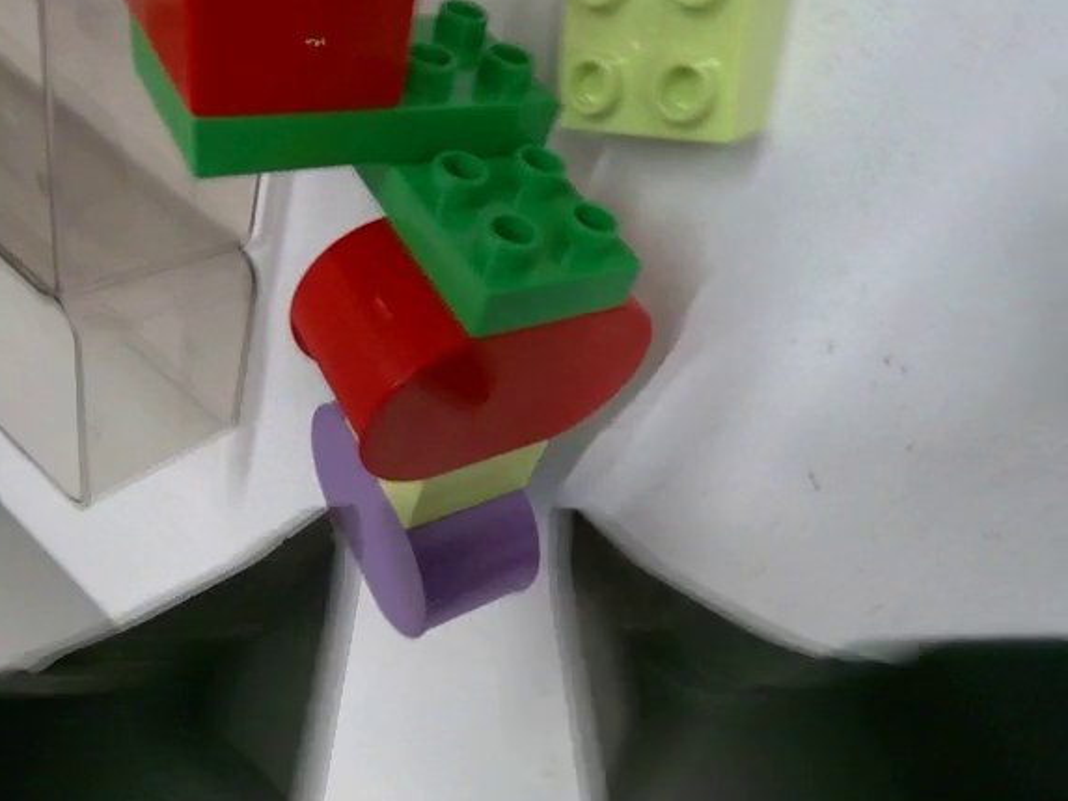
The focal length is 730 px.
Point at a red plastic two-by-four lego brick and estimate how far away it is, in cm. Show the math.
Pixel: (241, 49)
Endpoints: (157, 51), (407, 51)
Size in the image = 407 - 157 = 250 px
Actual size ≈ 3.4 cm
Depth = focal length * actual size / size in the image = 730 * 3.4 / 250 = 9.9 cm
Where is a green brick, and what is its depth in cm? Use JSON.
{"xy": [519, 254], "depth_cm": 10.7}
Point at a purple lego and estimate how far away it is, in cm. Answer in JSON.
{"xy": [440, 570], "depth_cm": 16.5}
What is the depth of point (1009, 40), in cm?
10.5
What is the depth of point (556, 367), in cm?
12.9
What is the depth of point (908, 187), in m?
0.119
